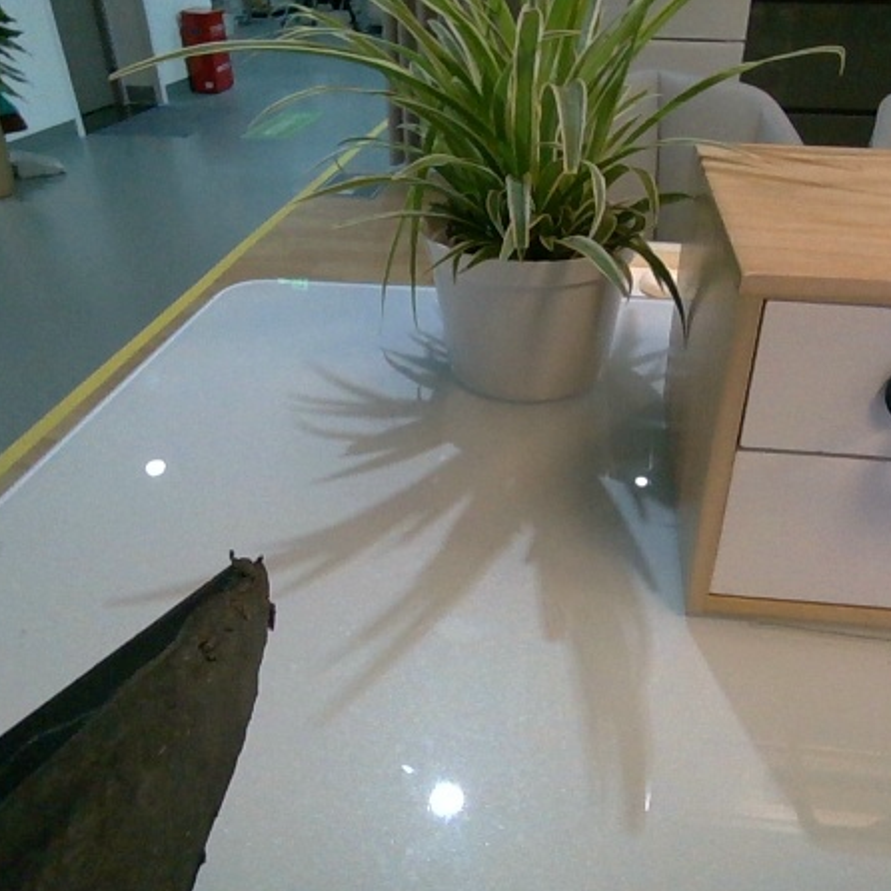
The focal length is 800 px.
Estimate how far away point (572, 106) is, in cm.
38.5
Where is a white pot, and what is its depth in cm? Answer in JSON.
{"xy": [522, 324], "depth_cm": 60.4}
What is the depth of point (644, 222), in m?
0.570
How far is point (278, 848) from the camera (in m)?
0.341
